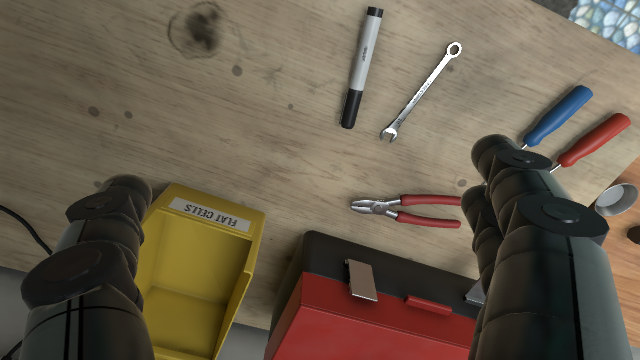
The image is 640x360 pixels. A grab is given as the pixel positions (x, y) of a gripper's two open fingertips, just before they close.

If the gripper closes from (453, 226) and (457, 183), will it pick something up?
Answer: No

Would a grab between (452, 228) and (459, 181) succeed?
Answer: No

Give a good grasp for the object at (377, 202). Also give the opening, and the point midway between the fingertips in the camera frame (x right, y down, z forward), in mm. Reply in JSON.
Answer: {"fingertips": [[401, 224], [415, 186]], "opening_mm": 69, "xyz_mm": [132, 39, 454]}

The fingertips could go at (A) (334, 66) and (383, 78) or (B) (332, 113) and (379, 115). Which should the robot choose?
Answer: A

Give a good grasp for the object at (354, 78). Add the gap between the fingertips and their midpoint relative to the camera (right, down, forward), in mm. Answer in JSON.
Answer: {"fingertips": [[343, 68], [375, 75]], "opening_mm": 39, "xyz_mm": [47, -128, 360]}

